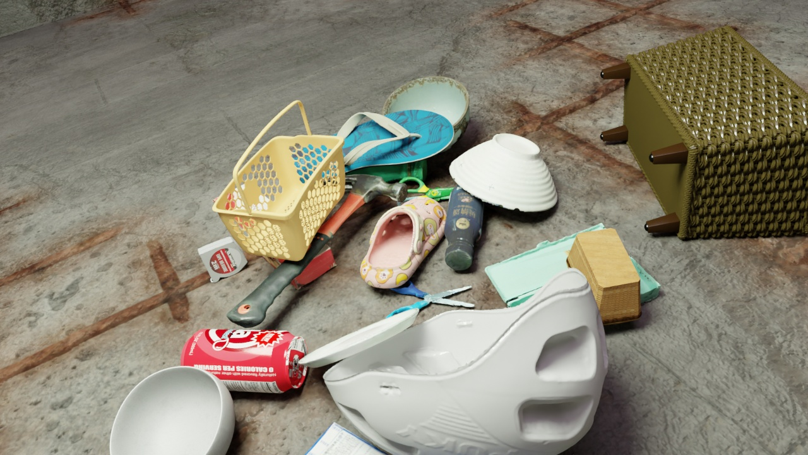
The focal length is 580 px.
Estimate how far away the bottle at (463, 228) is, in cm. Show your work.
Edge pixels: (467, 191), (456, 271)
Real size ≈ 12.0 cm
Size in the image = √((467 - 456)² + (271 - 191)²) = 81 px
Distance = focal length × real size / size in the image = 580 × 12.0 / 81 = 85.9 cm
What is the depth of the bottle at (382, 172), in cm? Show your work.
Edge pixels: (347, 173), (427, 167)
Real size ≈ 13.9 cm
Size in the image = √((427 - 347)² + (173 - 167)²) = 80 px
Distance = focal length × real size / size in the image = 580 × 13.9 / 80 = 100.8 cm
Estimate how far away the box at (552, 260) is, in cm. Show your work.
Edge pixels: (485, 272), (642, 266)
Real size ≈ 20.9 cm
Size in the image = √((642 - 485)² + (272 - 266)²) = 157 px
Distance = focal length × real size / size in the image = 580 × 20.9 / 157 = 77.2 cm
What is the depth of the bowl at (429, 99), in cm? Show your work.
Edge pixels: (397, 88), (466, 129)
Real size ≈ 14.6 cm
Size in the image = √((466 - 397)² + (129 - 88)²) = 80 px
Distance = focal length × real size / size in the image = 580 × 14.6 / 80 = 105.8 cm
